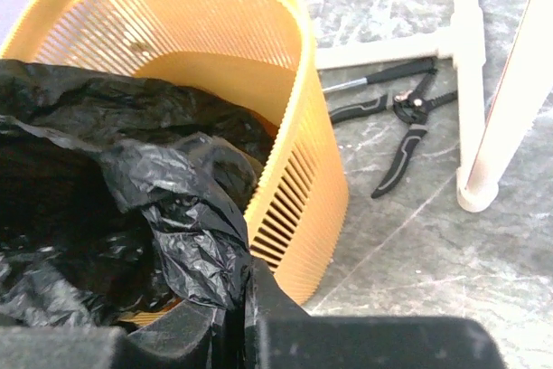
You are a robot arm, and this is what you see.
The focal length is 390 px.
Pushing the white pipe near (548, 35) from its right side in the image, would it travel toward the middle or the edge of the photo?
the middle

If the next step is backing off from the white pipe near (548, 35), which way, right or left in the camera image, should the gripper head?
left

